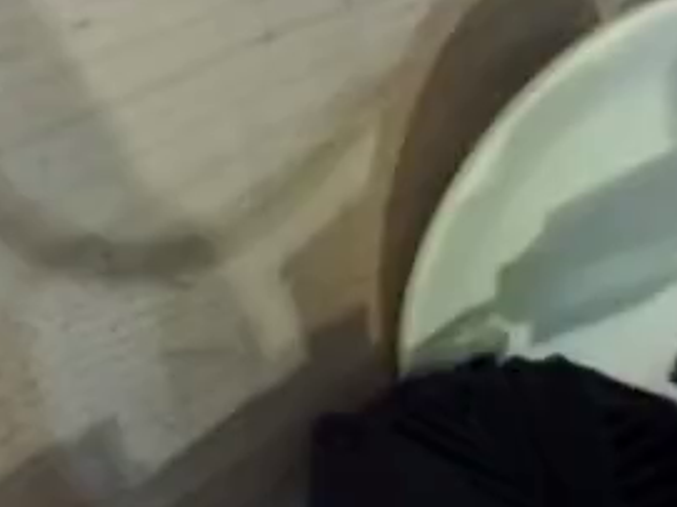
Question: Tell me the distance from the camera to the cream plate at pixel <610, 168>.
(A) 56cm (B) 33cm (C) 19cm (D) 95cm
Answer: (C) 19cm

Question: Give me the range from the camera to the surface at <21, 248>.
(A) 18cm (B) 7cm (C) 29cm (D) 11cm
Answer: (D) 11cm

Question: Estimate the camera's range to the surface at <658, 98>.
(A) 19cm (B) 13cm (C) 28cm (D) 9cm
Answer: (A) 19cm

